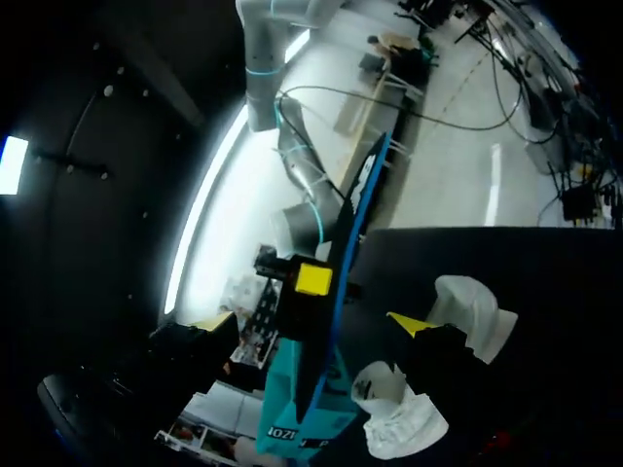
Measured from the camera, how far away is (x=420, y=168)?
2104 millimetres

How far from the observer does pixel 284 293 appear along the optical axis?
9.83 inches

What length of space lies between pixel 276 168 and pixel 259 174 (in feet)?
0.94

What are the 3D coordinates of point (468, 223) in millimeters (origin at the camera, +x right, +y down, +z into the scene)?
(1084, -106, 1123)

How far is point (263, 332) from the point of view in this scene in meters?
2.69

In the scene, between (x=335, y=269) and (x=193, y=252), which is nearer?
(x=335, y=269)

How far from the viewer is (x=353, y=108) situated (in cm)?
304.2

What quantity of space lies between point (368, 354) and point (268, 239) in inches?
107.38

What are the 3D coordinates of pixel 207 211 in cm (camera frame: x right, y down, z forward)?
(-168.1, -43.4, 299.1)

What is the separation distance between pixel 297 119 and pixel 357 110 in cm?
327.4

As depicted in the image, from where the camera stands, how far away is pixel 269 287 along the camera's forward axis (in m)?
2.66

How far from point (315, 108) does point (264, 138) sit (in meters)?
1.04

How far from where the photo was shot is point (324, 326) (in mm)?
136

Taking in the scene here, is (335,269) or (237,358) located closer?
(335,269)

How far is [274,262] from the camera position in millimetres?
248

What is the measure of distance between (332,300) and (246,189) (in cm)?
314.3

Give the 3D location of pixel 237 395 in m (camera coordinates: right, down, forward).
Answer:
(-1.172, 2.444, 2.353)

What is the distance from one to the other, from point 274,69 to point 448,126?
2226 millimetres

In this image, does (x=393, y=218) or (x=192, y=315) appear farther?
(x=192, y=315)

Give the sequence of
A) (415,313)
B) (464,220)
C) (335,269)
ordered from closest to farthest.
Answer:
(335,269), (415,313), (464,220)

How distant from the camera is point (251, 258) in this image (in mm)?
3020

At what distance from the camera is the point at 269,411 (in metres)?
0.48

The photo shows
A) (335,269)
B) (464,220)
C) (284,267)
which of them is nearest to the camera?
(335,269)
